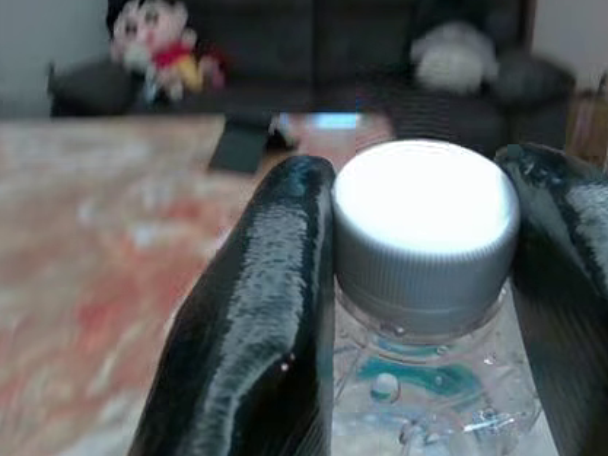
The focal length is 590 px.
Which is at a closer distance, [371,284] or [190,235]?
[371,284]

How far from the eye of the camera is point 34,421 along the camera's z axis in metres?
0.355

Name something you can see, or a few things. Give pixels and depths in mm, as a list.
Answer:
- white cap (425,228): 80 mm

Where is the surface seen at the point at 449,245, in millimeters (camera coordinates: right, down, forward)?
(19, 2, 77)

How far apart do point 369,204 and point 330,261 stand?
0.54 inches

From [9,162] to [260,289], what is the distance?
2.681 ft

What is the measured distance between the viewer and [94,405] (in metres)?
0.364

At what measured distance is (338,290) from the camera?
0.086 meters

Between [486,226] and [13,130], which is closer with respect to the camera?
[486,226]

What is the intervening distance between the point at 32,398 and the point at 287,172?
1.142 feet

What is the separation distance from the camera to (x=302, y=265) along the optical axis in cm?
6.4

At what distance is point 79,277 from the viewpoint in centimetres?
49.5

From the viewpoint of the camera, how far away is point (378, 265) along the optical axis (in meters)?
0.080

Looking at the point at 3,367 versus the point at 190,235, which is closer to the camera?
the point at 3,367

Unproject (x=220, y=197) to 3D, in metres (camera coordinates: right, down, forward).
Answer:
(-0.087, -0.032, 0.629)

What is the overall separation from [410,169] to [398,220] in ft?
0.042

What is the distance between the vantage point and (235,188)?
64.8 centimetres

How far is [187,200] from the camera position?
2.047ft
